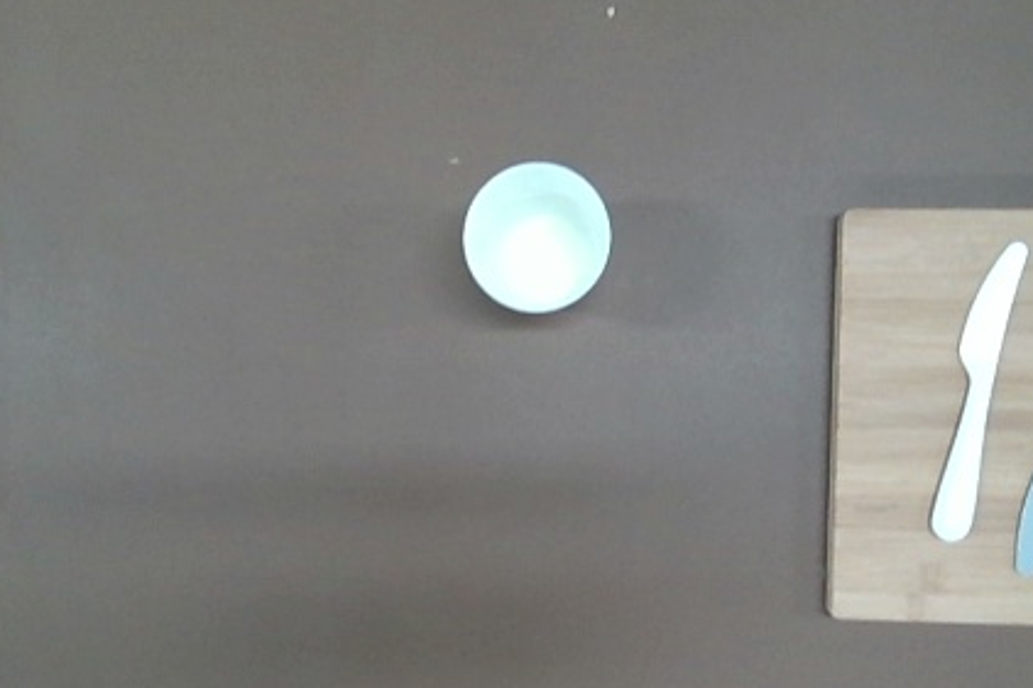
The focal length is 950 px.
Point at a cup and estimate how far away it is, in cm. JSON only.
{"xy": [537, 226], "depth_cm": 52.1}
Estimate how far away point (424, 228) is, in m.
0.57
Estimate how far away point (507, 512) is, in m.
0.58
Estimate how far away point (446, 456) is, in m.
0.58
